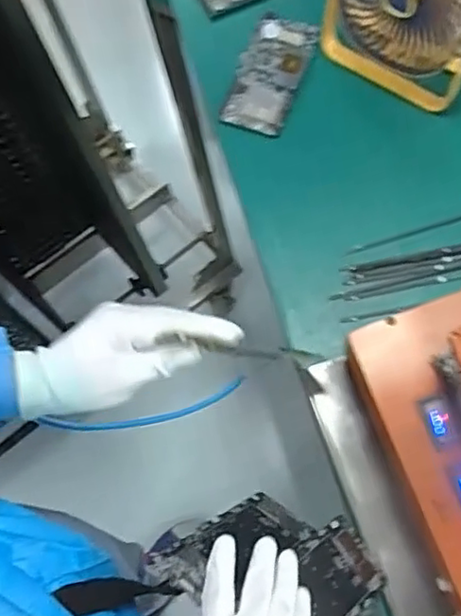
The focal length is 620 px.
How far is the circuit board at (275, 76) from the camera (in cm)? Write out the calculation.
Opposite edges: (292, 21), (245, 131)
Actual span ≈ 13.2 cm
Span in the image = √((292 - 245)² + (131 - 21)²) = 120 px
Depth = focal length × actual span / span in the image = 620 × 13.2 / 120 = 68.2 cm
